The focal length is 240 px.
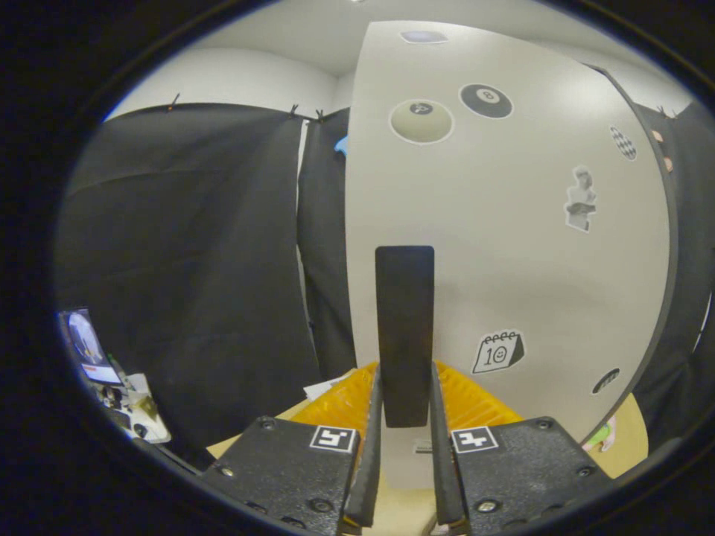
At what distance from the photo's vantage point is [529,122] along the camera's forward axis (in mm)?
134

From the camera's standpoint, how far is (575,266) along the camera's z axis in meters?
0.139

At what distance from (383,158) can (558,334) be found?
21.7 cm

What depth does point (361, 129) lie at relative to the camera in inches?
6.51

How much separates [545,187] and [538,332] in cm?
13.6

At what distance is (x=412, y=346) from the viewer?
132 millimetres

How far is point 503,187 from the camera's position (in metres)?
0.148

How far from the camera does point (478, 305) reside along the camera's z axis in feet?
0.521

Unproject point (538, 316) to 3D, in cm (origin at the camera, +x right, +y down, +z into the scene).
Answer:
(13.9, 4.3, 14.9)

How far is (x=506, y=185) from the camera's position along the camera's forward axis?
0.148 m

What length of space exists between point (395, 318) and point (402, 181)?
0.109 m

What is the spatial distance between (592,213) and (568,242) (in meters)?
0.045

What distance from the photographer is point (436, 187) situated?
15.8 cm

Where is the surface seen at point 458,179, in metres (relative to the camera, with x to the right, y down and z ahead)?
(0.070, -0.075, 0.155)

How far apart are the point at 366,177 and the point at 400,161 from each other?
2.8cm

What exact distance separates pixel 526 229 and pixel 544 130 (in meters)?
0.114

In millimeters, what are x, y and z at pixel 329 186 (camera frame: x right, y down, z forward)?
(-116, -350, 873)

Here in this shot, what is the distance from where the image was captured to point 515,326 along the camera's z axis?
0.504 feet
